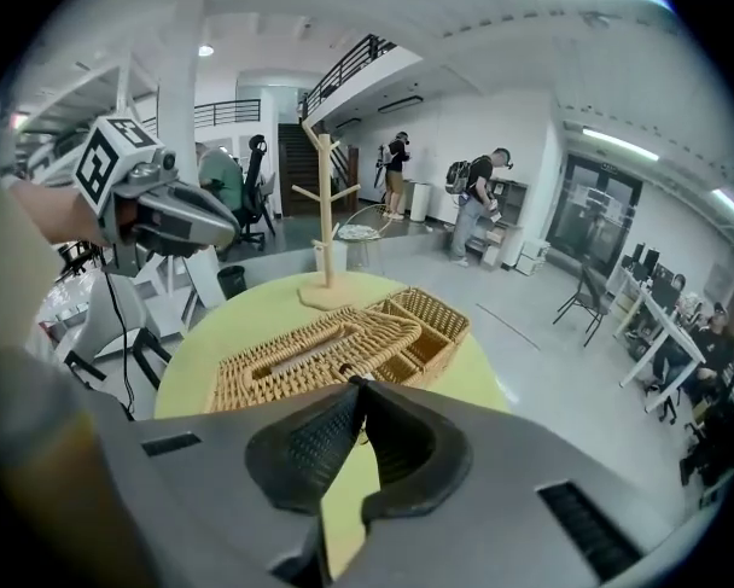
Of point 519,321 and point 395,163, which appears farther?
point 395,163

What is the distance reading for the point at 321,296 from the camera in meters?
0.42

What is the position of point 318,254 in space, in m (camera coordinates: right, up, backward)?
(-0.449, 0.366, -1.620)

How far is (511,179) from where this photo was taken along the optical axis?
198.7 cm

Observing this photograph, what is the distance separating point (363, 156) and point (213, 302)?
5.29m

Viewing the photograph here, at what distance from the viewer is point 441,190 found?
306.4 cm

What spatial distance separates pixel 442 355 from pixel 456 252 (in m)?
2.62

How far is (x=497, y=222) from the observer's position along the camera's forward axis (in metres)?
2.15

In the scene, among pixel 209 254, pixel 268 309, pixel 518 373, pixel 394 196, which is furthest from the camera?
pixel 394 196

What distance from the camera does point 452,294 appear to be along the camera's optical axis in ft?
6.14

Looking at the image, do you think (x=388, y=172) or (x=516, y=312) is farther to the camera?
(x=388, y=172)

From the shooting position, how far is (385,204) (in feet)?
11.28

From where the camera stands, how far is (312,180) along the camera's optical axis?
3.76 m

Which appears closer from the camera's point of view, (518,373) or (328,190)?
(328,190)

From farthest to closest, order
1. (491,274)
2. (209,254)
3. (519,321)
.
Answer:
(491,274)
(519,321)
(209,254)

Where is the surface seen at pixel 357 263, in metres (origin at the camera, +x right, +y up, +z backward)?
(-0.110, 0.366, -2.179)

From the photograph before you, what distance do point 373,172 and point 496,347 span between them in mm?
4967

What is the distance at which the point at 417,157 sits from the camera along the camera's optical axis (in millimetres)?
3209

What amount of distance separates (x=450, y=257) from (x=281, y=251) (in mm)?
2310

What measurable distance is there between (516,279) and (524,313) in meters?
0.91

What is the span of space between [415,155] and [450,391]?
434.5 centimetres

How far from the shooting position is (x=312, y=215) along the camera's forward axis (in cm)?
315.8

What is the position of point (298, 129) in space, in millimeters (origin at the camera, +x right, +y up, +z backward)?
(-2248, 5411, -4552)
